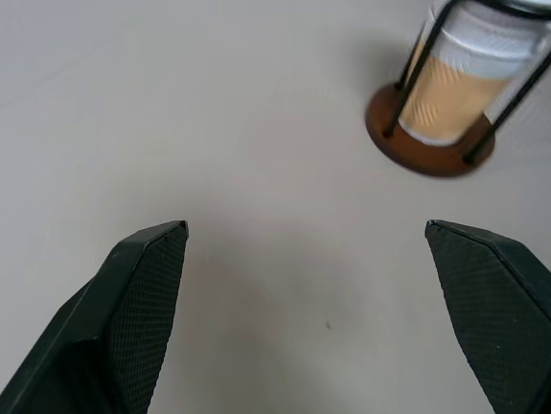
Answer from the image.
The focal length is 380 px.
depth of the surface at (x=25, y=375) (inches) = 2.2
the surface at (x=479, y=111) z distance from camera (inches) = 9.9
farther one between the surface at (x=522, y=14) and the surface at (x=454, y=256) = surface at (x=522, y=14)
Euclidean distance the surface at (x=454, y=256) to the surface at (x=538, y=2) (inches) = 6.7
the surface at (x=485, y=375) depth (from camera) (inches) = 3.0
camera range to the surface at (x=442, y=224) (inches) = 3.8
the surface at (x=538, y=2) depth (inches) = 7.3
